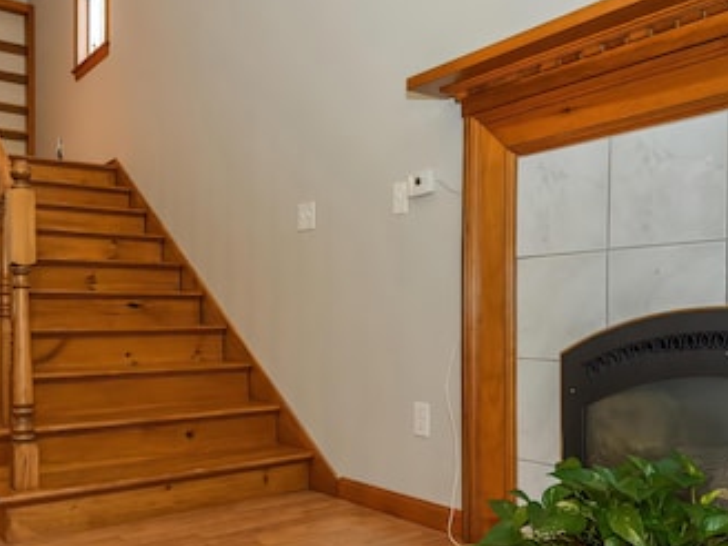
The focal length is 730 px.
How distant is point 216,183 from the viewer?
12.3 ft

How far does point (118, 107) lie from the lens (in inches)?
191

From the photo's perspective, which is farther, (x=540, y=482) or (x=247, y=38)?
(x=247, y=38)

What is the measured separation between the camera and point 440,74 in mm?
2182

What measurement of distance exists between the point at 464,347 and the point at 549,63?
0.88 meters

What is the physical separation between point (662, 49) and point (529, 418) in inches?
41.8

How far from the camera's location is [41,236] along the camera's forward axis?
12.3 feet

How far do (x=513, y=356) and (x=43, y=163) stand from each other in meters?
3.44

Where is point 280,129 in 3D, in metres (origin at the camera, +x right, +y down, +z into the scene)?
(-0.37, -0.63, 3.25)

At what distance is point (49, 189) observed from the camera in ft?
14.2

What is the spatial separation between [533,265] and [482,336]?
27 cm

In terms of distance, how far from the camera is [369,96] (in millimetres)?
2775

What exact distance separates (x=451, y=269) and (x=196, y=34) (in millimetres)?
2338

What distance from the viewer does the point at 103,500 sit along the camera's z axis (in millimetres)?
2449

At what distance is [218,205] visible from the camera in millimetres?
3719

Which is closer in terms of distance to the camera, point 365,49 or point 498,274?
point 498,274

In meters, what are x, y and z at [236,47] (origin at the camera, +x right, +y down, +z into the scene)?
(-0.64, -1.11, 3.62)

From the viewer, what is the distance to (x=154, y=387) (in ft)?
10.1

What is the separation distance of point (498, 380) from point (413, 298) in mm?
453

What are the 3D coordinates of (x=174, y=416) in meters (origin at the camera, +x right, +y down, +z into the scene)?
(-0.77, 0.58, 2.89)

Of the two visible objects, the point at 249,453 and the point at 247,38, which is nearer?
the point at 249,453

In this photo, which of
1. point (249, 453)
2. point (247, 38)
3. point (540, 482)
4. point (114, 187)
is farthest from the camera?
point (114, 187)

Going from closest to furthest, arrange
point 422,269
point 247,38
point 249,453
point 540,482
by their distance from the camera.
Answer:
point 540,482 < point 422,269 < point 249,453 < point 247,38
